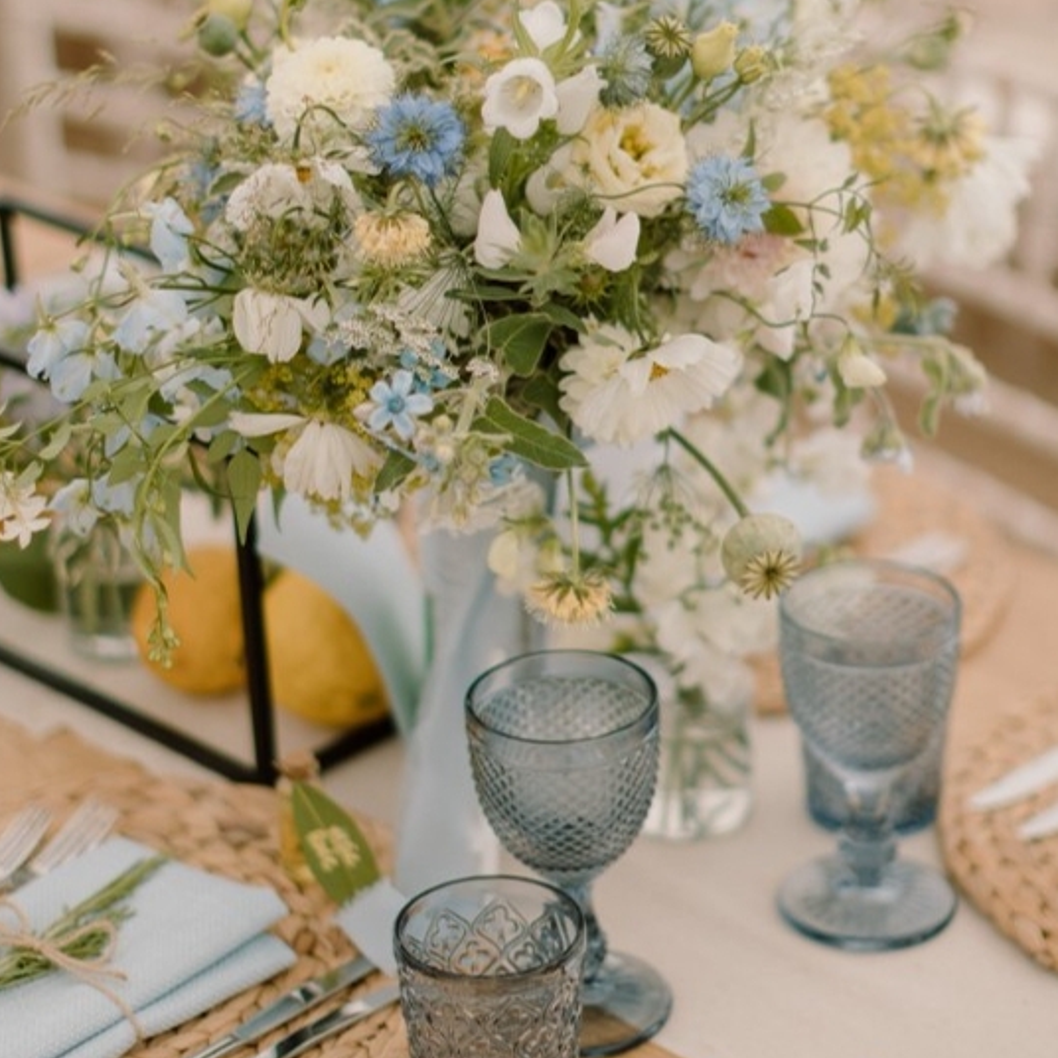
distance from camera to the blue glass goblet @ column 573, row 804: 5 feet.
